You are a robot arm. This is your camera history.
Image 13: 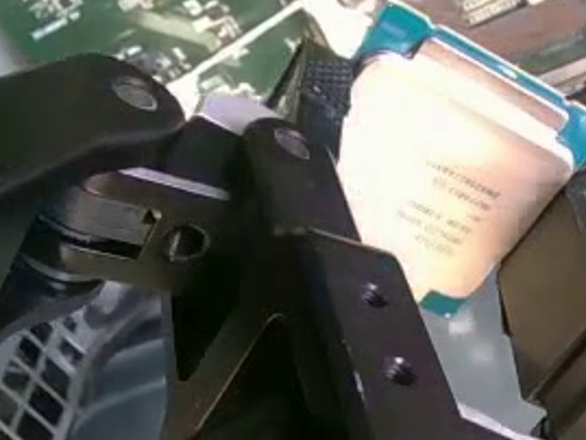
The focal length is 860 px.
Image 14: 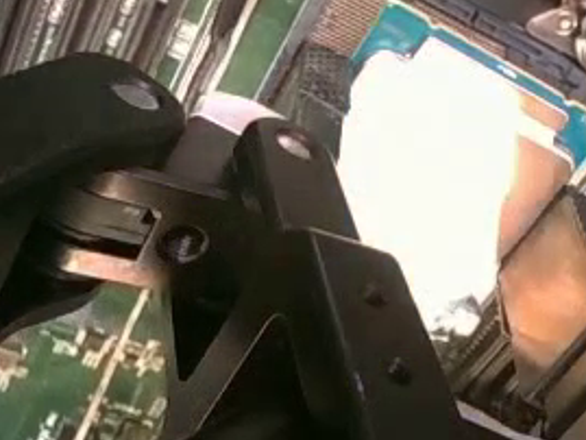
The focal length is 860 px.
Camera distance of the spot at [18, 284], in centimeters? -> 9.8
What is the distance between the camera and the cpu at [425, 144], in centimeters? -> 14.0
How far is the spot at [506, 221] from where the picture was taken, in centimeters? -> 14.8
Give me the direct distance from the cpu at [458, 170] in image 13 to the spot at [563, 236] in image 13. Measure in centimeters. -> 2.1
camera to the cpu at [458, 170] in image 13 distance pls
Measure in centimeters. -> 14.5
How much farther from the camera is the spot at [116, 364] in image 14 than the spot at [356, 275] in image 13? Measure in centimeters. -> 11.6
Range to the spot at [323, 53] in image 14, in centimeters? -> 13.8
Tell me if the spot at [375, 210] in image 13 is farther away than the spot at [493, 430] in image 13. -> Yes.
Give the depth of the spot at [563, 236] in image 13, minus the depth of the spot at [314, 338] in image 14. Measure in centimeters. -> 5.9
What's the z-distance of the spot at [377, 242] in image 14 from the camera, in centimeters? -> 14.8
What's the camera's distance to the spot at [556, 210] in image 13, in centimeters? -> 14.5
